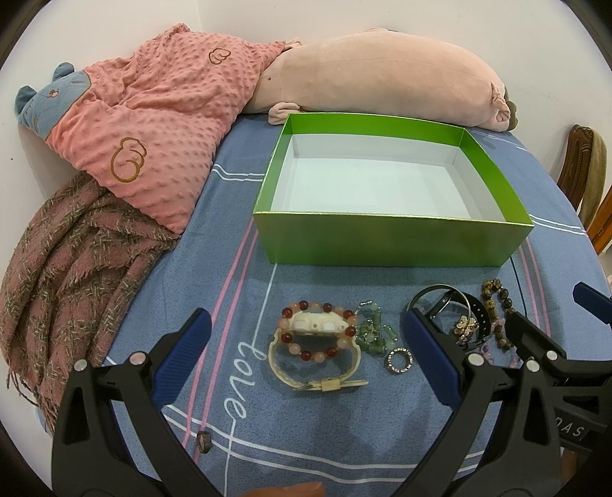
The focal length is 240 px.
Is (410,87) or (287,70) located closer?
(410,87)

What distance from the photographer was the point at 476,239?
0.177m

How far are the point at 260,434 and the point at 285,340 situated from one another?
0.086 m

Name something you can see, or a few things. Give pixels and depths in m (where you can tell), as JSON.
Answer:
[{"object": "pink plush toy", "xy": [383, 86], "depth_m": 0.369}, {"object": "brown knitted blanket", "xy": [65, 268]}, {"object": "empty green box", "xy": [394, 242], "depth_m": 0.192}, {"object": "cream watch", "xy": [314, 367], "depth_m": 0.171}, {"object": "small sparkly ring", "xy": [400, 360]}, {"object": "pink dotted pillow", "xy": [153, 126], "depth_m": 0.243}]

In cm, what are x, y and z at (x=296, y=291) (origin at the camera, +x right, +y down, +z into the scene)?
(-0.9, 4.4, 21.6)

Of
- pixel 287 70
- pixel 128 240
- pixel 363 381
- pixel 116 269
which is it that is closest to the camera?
pixel 363 381

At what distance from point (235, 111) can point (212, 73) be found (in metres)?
0.096

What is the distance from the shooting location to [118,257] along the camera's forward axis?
206 millimetres

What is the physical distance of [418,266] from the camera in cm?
22.2

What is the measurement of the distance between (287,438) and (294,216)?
6.90 inches

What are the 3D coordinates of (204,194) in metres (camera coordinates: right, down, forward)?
(-0.141, -0.068, 0.299)

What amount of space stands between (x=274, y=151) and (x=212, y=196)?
125 mm

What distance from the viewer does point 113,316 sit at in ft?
0.604

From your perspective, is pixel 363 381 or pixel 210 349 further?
pixel 210 349

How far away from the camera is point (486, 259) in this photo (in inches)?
7.91

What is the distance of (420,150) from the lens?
12.48 inches

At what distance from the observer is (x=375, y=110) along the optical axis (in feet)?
1.361

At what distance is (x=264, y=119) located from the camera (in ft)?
1.543
